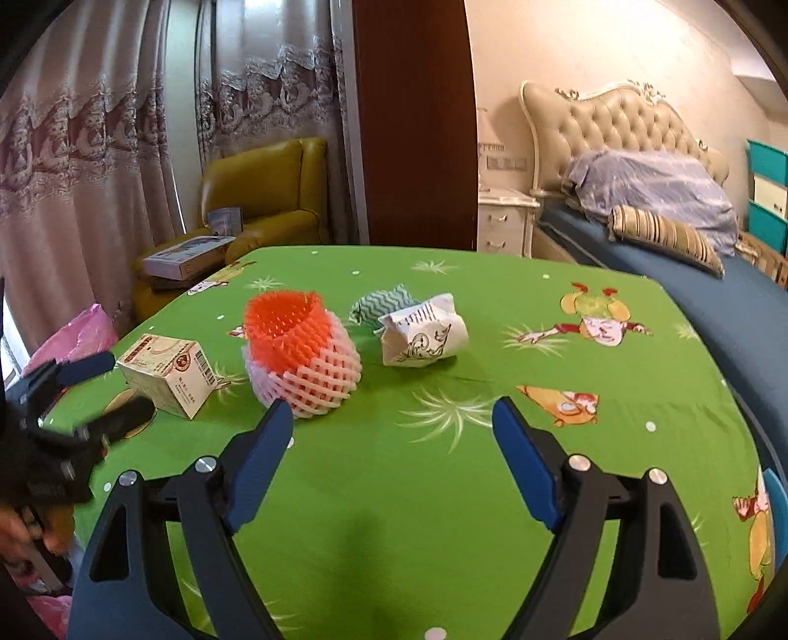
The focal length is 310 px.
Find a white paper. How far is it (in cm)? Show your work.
Position in the image: (422, 334)
Edges: (382, 349), (462, 319)
Span in the image = sqrt((462 - 382)**2 + (349 - 319)**2) = 85 px
True span ~ 6.6 cm
Depth = focal length * true span / span in the image = 310 * 6.6 / 85 = 24.1 cm
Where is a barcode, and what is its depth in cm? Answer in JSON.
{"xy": [201, 356], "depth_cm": 23.0}
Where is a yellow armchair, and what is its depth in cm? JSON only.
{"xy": [277, 185], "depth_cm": 138.0}
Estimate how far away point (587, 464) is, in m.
0.067
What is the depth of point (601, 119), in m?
1.220
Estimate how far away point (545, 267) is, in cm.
41.8
